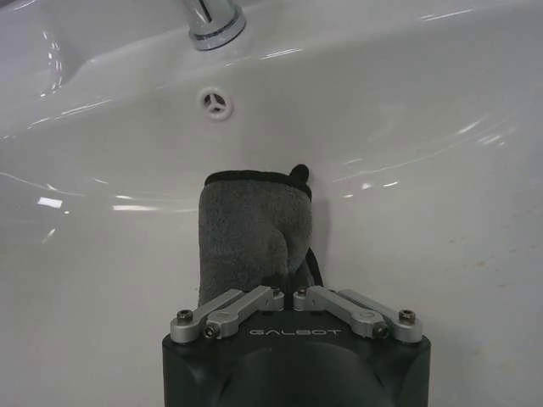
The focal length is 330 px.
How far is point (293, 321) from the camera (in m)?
0.130
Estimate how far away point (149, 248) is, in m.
0.324
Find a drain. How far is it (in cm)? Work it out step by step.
Location: (215, 103)
Endpoints: (206, 88), (224, 118)
Apparent span = √((224 − 206)² + (118 − 88)²) = 35 px
True span ≈ 2.7 cm
Depth = focal length × true span ÷ apparent span = 330 × 2.7 ÷ 35 = 25.5 cm
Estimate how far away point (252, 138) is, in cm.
27.8
